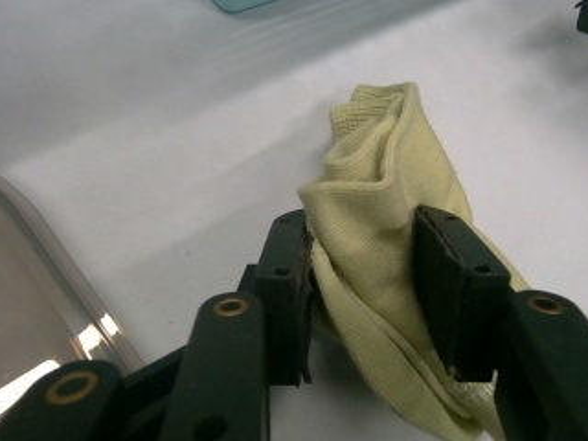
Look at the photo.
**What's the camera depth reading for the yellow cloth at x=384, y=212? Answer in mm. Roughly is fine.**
84

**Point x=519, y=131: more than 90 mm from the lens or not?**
Yes

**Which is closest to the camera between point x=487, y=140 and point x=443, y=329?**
point x=443, y=329

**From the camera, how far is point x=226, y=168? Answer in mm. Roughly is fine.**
119

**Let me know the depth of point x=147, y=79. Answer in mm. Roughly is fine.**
124

